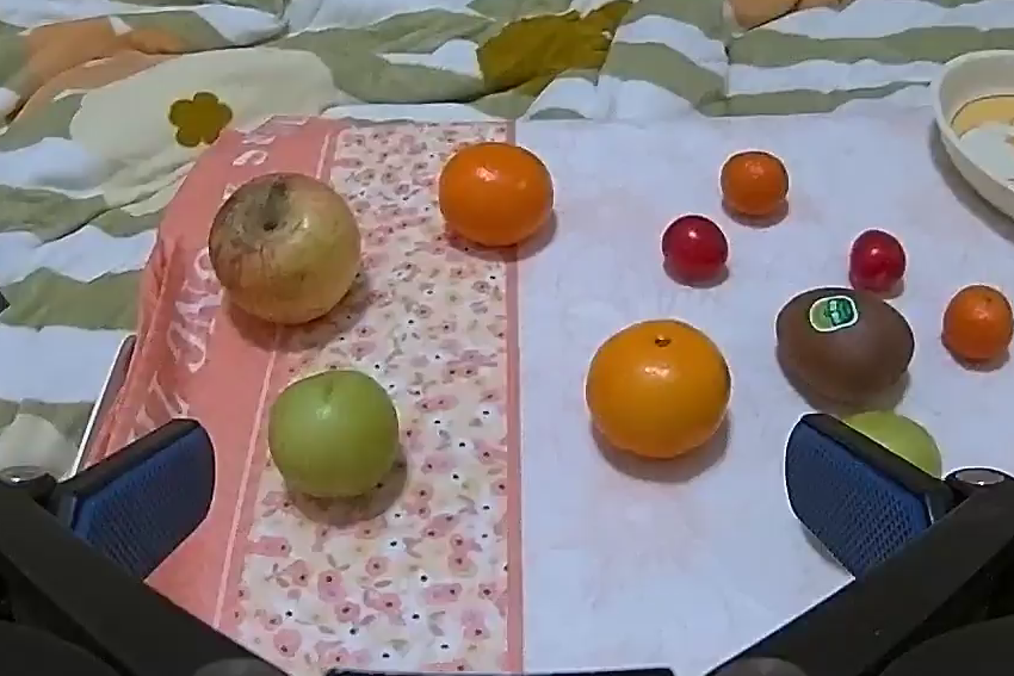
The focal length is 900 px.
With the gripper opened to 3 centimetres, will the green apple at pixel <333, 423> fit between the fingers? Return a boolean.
false

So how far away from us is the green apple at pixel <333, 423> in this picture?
33.0 centimetres

